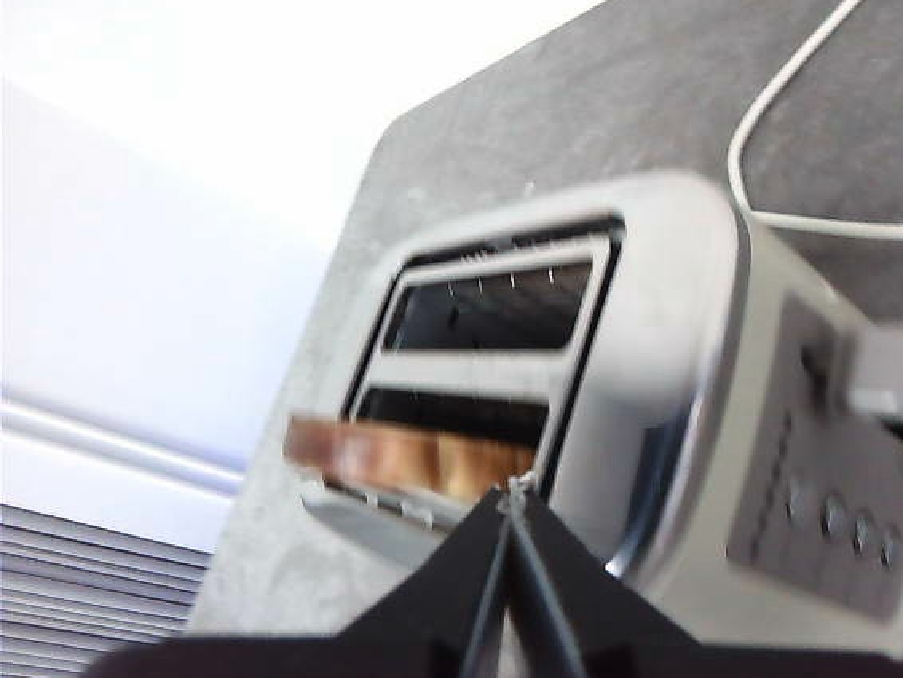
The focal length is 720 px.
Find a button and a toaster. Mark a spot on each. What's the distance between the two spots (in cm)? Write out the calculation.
Button: at (835, 512), depth ≈ 23.1 cm
Toaster: at (742, 437), depth ≈ 20.4 cm
Offset across the image ≈ 4.6 cm
Depth offset = 23.1 - 20.4 = 2.7 cm
Straight-line distance = √(offset across the image² + depth offset²) = √(4.6² + 2.7²) = 5.3 cm
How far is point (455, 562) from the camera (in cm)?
9.8
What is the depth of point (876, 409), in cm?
20.6
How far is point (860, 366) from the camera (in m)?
0.21
